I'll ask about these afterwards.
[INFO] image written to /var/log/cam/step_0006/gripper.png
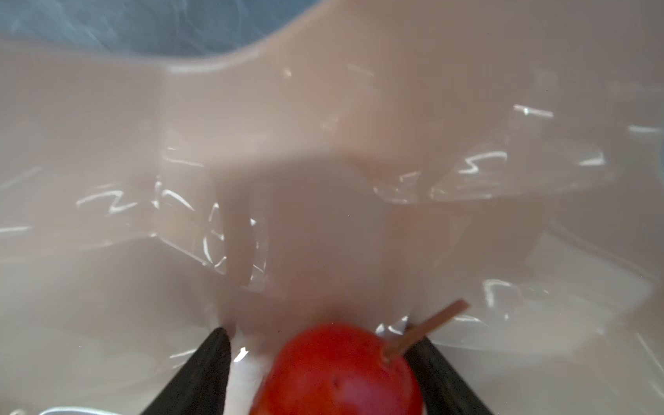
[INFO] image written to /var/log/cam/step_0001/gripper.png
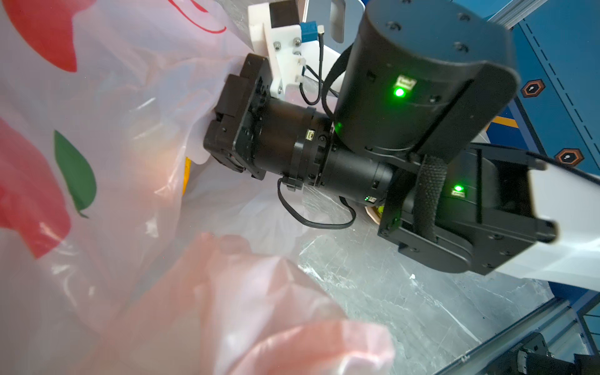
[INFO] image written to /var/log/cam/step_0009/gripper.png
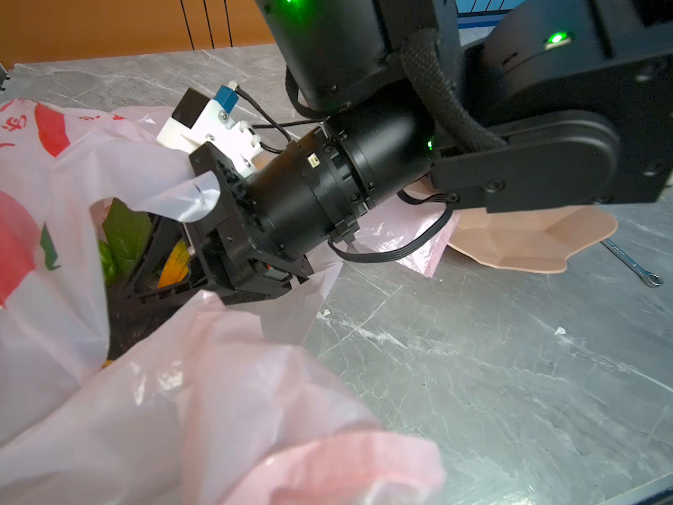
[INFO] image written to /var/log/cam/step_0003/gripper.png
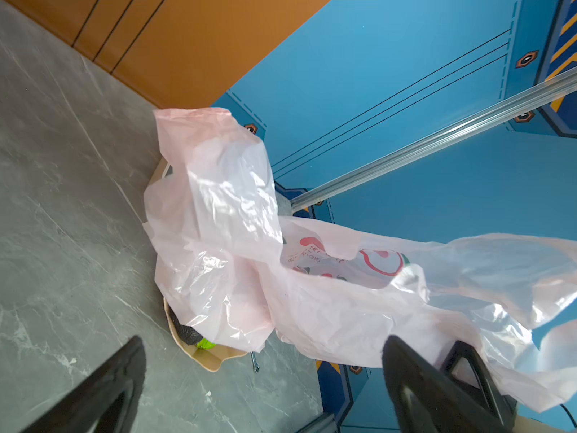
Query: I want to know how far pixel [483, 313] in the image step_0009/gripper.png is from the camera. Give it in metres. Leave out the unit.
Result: 0.323
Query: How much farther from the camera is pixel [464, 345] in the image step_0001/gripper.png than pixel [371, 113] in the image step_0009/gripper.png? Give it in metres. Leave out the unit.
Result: 0.218
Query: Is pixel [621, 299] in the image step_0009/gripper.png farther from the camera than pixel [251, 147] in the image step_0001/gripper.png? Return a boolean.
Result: True
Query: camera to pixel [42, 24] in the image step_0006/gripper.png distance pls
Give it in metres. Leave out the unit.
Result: 0.088
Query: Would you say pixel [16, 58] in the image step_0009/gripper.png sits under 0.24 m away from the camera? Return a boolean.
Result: False
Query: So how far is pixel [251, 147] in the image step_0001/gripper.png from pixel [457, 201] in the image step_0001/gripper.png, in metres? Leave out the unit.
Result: 0.123
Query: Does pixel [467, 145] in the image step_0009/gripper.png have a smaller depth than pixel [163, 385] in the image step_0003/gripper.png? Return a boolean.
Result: True
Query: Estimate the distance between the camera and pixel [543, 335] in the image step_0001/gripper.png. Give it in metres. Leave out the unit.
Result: 0.428
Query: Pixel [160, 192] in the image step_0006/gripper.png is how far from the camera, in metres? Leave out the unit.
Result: 0.070
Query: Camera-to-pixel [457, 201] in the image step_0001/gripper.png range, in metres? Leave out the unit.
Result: 0.110
